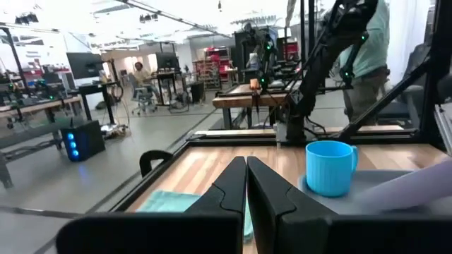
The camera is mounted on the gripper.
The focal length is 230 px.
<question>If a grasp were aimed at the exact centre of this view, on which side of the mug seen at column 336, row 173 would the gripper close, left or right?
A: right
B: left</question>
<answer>B: left</answer>
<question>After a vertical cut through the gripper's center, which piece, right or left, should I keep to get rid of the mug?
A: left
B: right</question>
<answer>A: left</answer>
